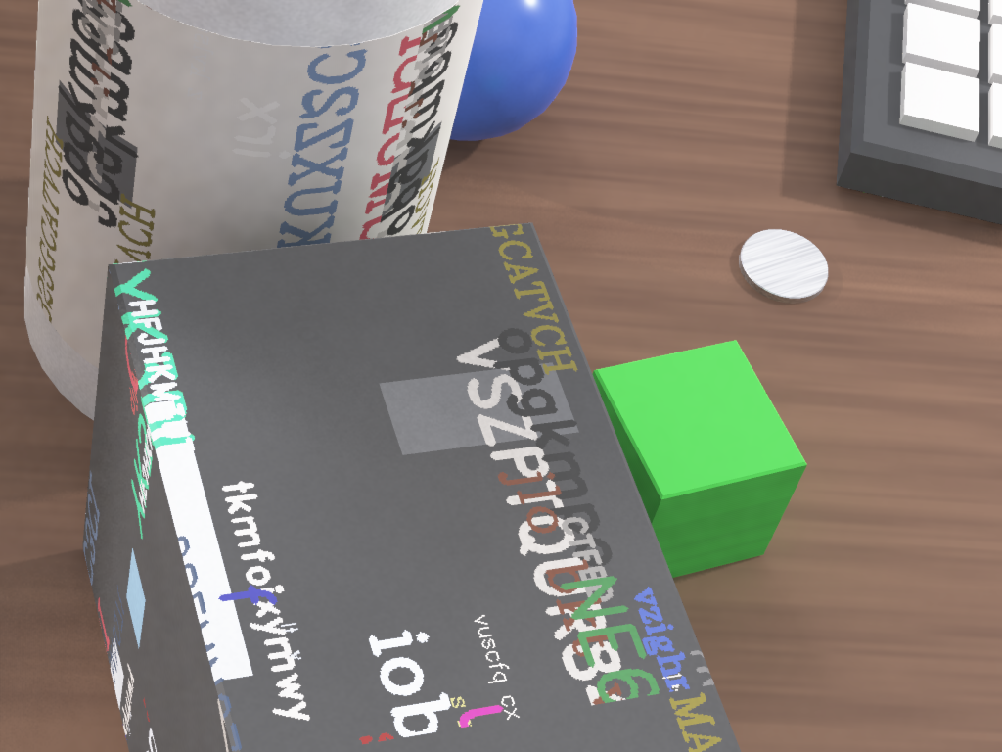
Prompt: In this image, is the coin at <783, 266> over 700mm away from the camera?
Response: no

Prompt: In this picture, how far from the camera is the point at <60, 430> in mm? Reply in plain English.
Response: Maybe 417mm.

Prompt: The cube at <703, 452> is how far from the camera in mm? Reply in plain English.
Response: I'd say 404mm.

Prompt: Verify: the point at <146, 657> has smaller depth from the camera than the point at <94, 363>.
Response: yes

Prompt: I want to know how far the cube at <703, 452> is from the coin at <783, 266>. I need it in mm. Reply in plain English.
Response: Best guess: 80mm.

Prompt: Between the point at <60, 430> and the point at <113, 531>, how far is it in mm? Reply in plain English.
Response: I get 53mm.

